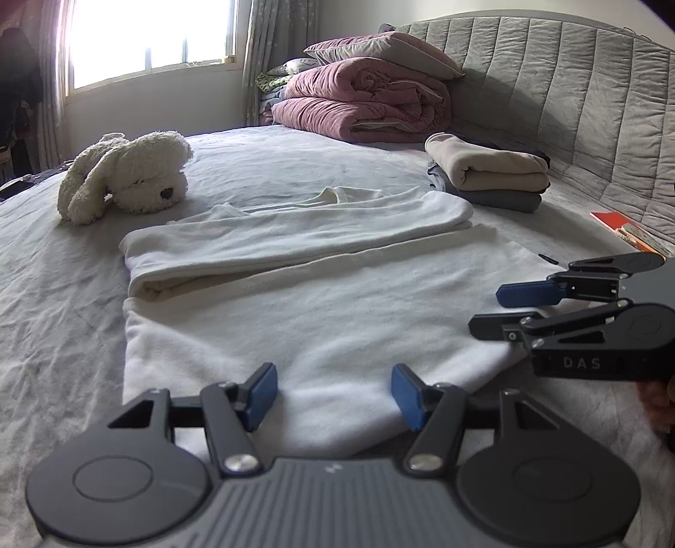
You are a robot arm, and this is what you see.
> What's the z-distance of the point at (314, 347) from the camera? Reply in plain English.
The camera is separated from the point at (314, 347) by 183 millimeters.
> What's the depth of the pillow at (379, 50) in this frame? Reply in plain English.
The image puts the pillow at (379, 50) at a depth of 836 millimeters.
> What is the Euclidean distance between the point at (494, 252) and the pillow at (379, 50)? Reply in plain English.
The actual distance between the point at (494, 252) and the pillow at (379, 50) is close to 969 millimeters.
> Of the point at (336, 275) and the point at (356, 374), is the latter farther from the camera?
No
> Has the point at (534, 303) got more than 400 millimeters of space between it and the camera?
No
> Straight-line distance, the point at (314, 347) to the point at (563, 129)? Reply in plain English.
The vector from the point at (314, 347) to the point at (563, 129) has a length of 1038 millimeters.
